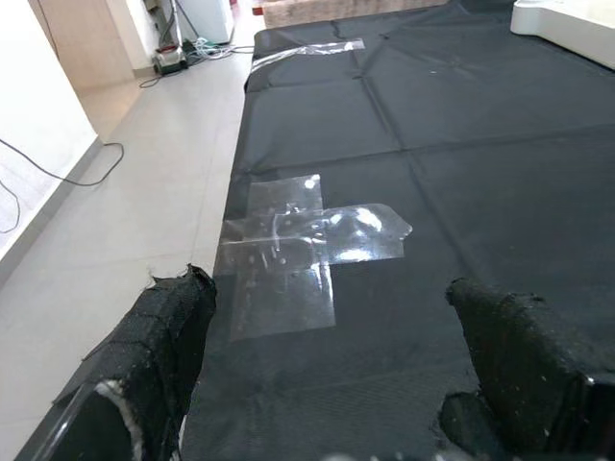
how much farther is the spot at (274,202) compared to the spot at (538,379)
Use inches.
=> 9.8
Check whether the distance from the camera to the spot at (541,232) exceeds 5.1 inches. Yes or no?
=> yes
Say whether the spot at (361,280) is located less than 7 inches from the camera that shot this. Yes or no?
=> no
